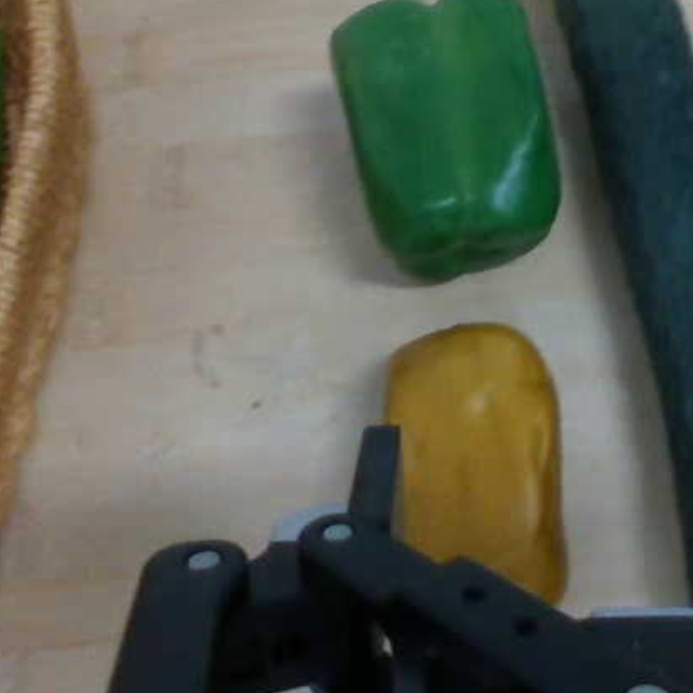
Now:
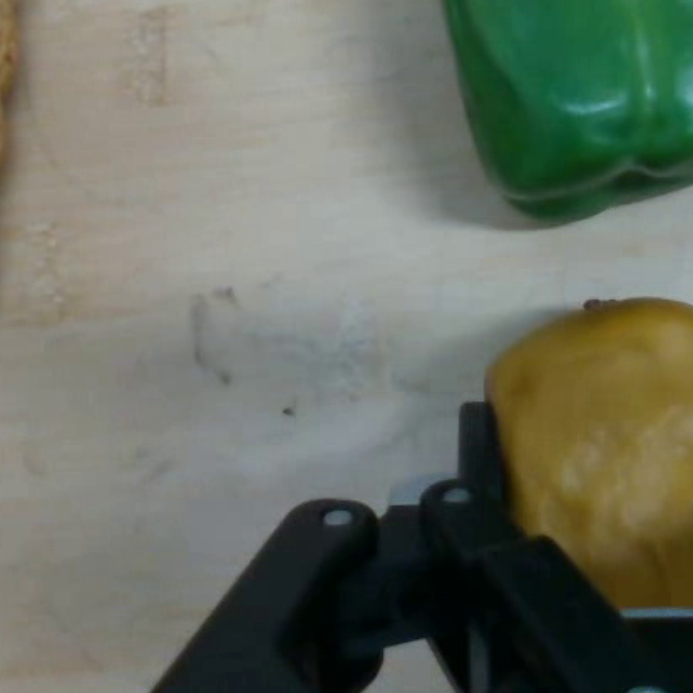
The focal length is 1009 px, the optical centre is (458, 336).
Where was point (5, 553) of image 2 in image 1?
[61, 501]
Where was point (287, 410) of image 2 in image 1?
[255, 405]
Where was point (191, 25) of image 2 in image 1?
[200, 157]
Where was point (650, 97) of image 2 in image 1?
[469, 199]
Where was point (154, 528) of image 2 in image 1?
[163, 483]
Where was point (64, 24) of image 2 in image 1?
[115, 155]
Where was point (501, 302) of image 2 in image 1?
[398, 334]
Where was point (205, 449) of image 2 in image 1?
[199, 431]
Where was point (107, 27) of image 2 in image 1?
[144, 158]
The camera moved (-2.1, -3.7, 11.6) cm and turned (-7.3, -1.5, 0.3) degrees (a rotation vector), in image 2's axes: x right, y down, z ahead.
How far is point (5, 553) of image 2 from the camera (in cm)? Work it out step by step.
Match in image 1: (61, 501)
Lens distortion: small
Corrected for the turn = (61, 501) rotated by (7.3, 1.5, -0.3) degrees = (96, 372)
Disparity in y = 372 − 553 = -181 px
Pixels from centre = 372 − 336 = 36 px
Depth = (focal length × move down − pixels from centre × move ahead) ÷ disparity = (1009 × (-3.7) − 36 × 11.6) ÷ (-181) = (-3733.3 − 417.6) ÷ (-181) = -4150.9 ÷ (-181) = 22.9 cm
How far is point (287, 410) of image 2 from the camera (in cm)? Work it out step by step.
Match in image 1: (255, 405)
Lens distortion: small
Corrected for the turn = (255, 405) rotated by (7.3, 1.5, -0.3) degrees = (283, 277)
Disparity in y = 277 − 410 = -133 px
Pixels from centre = 277 − 336 = -59 px
Depth = (focal length × move down − pixels from centre × move ahead) ÷ disparity = (1009 × (-3.7) − (-59) × 11.6) ÷ (-133) = (-3733.3 − (-684.4)) ÷ (-133) = -3048.9 ÷ (-133) = 22.9 cm
